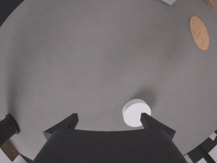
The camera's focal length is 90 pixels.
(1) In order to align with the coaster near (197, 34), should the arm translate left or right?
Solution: Right.
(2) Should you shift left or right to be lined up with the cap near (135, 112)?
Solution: Right.
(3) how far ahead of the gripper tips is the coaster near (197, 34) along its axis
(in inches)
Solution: About 1.5 inches.
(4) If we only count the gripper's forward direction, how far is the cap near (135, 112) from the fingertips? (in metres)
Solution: About 0.027 metres.
